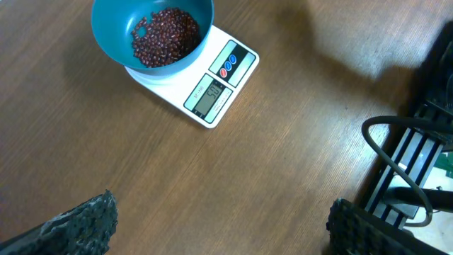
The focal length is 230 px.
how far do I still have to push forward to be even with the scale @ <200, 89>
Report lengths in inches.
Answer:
About 11.7 in
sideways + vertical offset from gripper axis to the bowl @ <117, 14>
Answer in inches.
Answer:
Left: 6.6 in, then up: 2.9 in
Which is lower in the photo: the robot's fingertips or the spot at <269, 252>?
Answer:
The spot at <269, 252>
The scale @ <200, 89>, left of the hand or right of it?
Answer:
Left
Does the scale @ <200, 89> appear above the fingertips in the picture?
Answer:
Yes
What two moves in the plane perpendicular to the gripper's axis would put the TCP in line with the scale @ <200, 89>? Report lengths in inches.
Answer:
Left: 1.7 in, then down: 1.5 in
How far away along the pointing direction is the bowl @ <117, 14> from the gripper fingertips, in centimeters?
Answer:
About 31.9 cm
